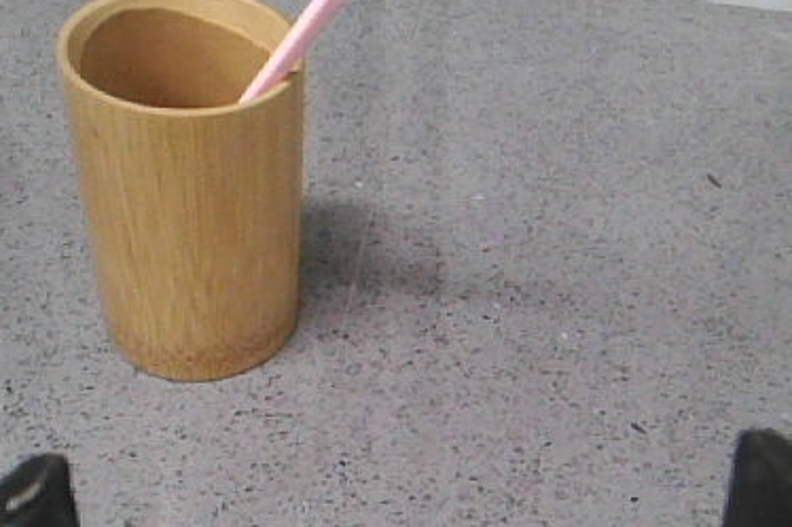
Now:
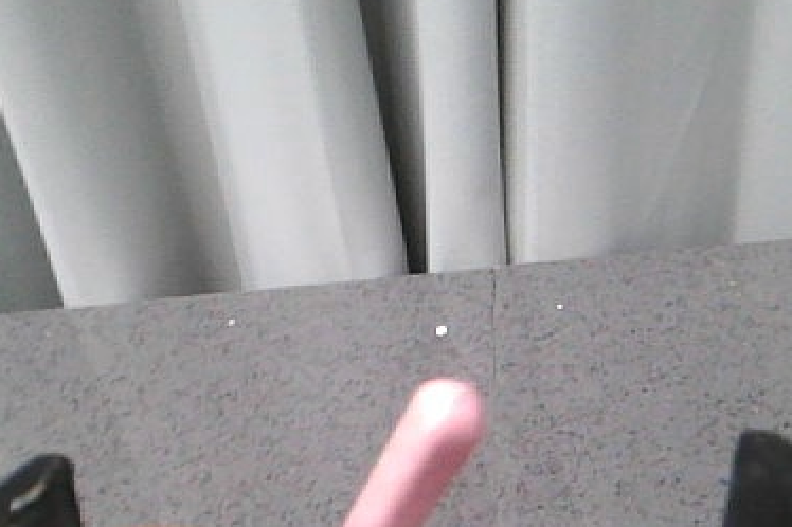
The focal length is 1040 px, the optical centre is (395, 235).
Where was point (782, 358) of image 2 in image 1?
[614, 64]
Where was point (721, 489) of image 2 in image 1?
[546, 125]
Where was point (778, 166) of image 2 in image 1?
out of view
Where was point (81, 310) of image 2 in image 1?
out of view
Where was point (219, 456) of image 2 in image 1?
hidden
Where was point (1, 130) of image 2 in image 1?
out of view
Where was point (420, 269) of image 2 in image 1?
out of view
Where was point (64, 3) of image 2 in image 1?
out of view
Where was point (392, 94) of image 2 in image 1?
out of view
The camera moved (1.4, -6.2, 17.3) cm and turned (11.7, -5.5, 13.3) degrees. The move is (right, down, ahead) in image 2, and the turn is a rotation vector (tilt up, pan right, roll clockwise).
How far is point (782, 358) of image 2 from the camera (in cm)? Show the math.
Same point in image 1: (614, 64)
Lens distortion: small
Corrected for the turn = (614, 64) rotated by (-11.7, 5.5, -13.3) degrees = (694, 217)
Disparity in y = 217 - 358 = -141 px
Pixels from centre = 217 - 235 = -18 px
Depth = (focal length * move down - pixels from centre * move ahead) / disparity = (1040 * (-6.2) - (-18) * 17.3) / (-141) = (-6448 - (-311.4)) / (-141) = -6136.6 / (-141) = 43.5 cm
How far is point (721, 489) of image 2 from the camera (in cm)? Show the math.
Same point in image 1: (546, 125)
Lens distortion: small
Corrected for the turn = (546, 125) rotated by (-11.7, 5.5, -13.3) degrees = (643, 292)
Disparity in y = 292 - 489 = -197 px
Pixels from centre = 292 - 235 = 57 px
Depth = (focal length * move down - pixels from centre * move ahead) / disparity = (1040 * (-6.2) - 57 * 17.3) / (-197) = (-6448 - 986.1) / (-197) = -7434.1 / (-197) = 37.7 cm
